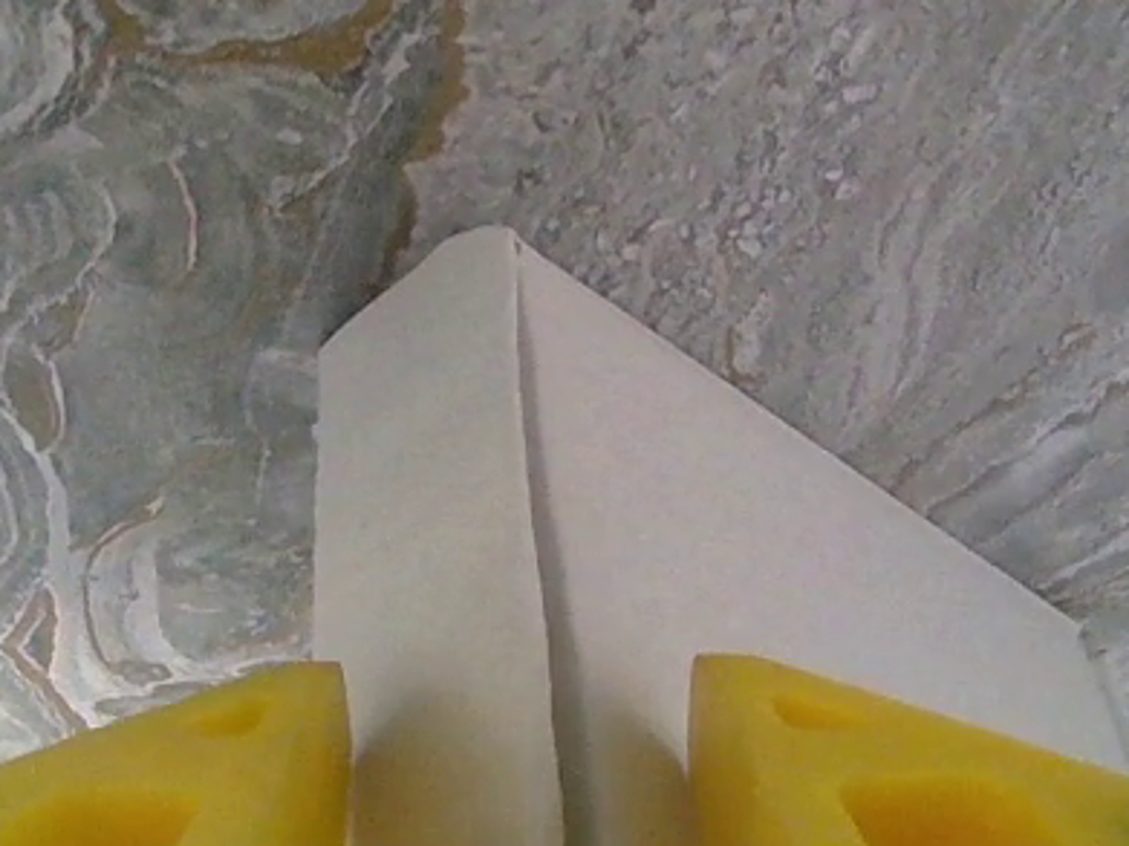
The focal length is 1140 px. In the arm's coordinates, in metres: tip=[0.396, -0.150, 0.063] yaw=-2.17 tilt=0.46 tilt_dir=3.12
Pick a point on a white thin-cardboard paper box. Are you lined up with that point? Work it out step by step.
White thin-cardboard paper box: at (561, 512)
Spot straight below the gripper: (477, 591)
Error right in the picture ≈ 0.009 m
Error up in the picture ≈ 0.004 m
Picture right, in the arm's axes = (cos(yaw), sin(yaw)) = (cos(-2.17), sin(-2.17)) = (-0.564, -0.826)
Picture up, in the arm's axes = (-sin(yaw), cos(yaw)) = (0.826, -0.564)
Move = error right * picture right + error up * picture up = 0.009 * (-0.564, -0.826) + 0.004 * (0.826, -0.564) = (-0.002, -0.010) m
New position = tip + move = (0.396, -0.150) + (-0.002, -0.010) = (0.394, -0.160) m
Length of the move = sqrt((-0.002)^2 + (-0.010)^2) = 0.010 m
Lined up (within 0.02 m)? 0.010 < 0.02, so yes
